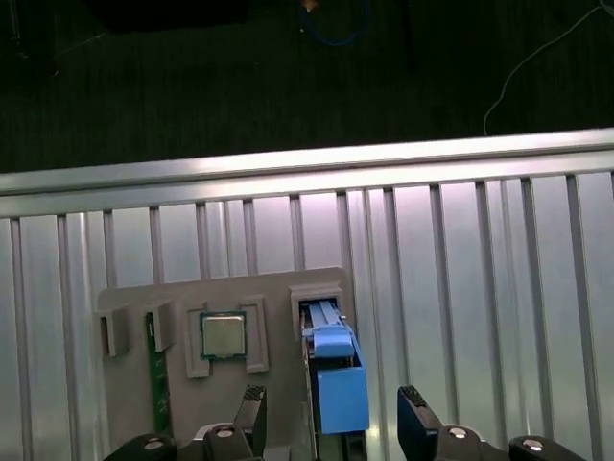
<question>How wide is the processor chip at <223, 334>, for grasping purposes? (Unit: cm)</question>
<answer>Approx. 3.4 cm</answer>
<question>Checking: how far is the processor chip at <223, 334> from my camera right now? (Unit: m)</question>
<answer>Approx. 0.294 m</answer>
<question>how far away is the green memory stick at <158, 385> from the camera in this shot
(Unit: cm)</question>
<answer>Approx. 28.9 cm</answer>
